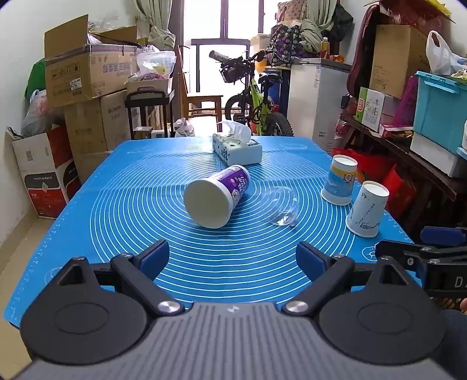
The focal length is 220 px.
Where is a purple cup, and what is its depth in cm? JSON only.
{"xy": [217, 199], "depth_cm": 31.0}
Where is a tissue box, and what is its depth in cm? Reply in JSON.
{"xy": [236, 148], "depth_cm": 50.4}
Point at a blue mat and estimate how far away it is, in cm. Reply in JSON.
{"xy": [117, 205], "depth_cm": 37.9}
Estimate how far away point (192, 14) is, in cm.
223.7
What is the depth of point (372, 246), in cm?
29.8
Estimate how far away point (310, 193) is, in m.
0.43
